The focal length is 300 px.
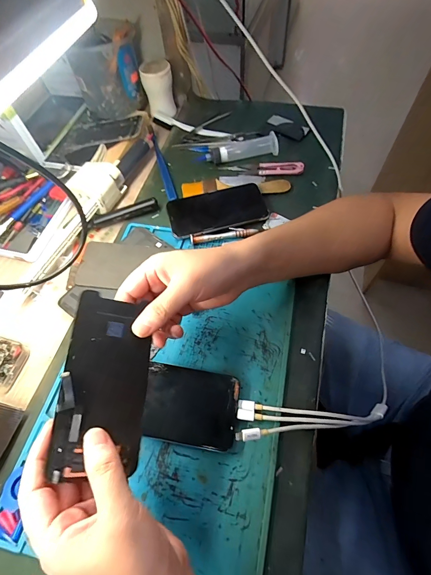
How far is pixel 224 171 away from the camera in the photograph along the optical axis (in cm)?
49.6

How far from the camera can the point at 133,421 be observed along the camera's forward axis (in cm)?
24.6

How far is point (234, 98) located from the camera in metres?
0.59

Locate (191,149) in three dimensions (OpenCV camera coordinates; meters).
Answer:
(-0.041, -0.242, 0.532)

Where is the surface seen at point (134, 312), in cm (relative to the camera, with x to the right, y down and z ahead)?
(-7.4, 2.3, 27.8)

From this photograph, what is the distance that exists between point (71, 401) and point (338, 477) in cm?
49.1

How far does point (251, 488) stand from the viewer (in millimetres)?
282

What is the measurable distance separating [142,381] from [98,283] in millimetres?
179

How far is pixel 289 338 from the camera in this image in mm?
349

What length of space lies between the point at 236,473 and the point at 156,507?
0.257 ft

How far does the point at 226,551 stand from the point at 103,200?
16.99 inches

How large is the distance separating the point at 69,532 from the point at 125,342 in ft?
0.43

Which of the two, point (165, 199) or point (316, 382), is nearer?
point (316, 382)

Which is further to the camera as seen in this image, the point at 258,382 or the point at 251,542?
the point at 258,382

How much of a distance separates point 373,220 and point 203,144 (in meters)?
0.32

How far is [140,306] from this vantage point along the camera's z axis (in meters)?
0.28

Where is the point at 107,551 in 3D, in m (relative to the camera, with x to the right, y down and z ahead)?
(-0.063, 0.155, 0.179)

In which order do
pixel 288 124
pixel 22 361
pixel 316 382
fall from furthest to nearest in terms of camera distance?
pixel 288 124 → pixel 22 361 → pixel 316 382

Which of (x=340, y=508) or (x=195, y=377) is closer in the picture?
(x=195, y=377)

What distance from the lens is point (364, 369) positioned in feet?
1.85

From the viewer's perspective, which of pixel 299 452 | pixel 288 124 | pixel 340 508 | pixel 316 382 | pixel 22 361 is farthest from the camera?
pixel 288 124

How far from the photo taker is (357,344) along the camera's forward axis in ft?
1.89

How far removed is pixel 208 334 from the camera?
14.17 inches
